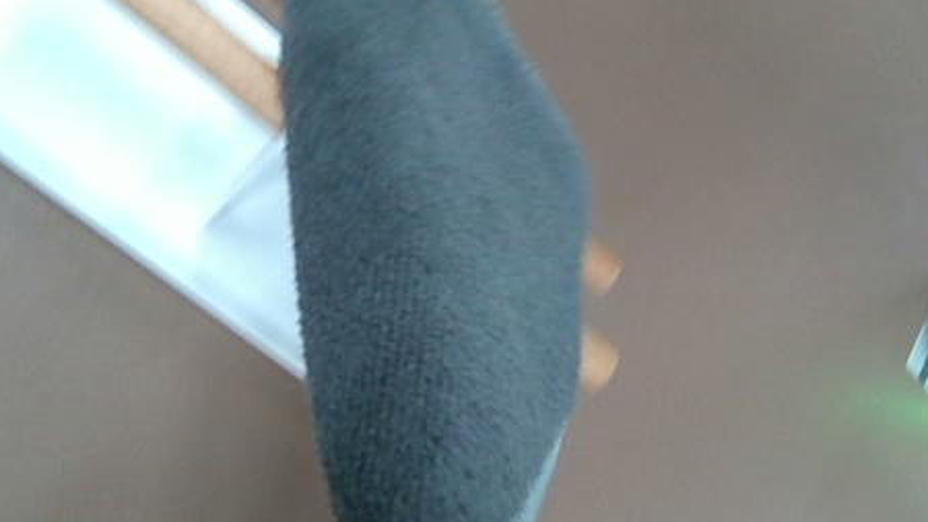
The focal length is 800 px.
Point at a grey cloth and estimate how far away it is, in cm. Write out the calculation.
Pixel: (440, 192)
Edges: (301, 318), (581, 298)
Span in the image = sqrt((581 - 301)^2 + (318 - 298)^2) = 281 px
Real span: about 4.8 cm
Distance from the camera = focal length * real span / span in the image = 800 * 4.8 / 281 = 13.7 cm
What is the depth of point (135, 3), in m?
0.193
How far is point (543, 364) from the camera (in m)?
0.130
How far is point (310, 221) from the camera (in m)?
0.137
